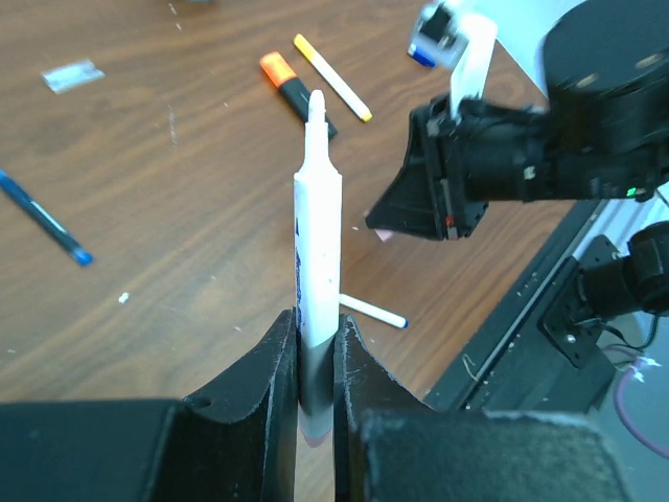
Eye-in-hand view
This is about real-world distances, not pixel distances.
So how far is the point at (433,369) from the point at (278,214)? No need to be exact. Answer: About 206mm.
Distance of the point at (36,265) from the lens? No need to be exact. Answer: About 288mm.
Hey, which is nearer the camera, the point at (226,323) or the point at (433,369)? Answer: The point at (226,323).
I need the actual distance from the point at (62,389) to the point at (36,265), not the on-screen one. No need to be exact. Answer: About 90mm.
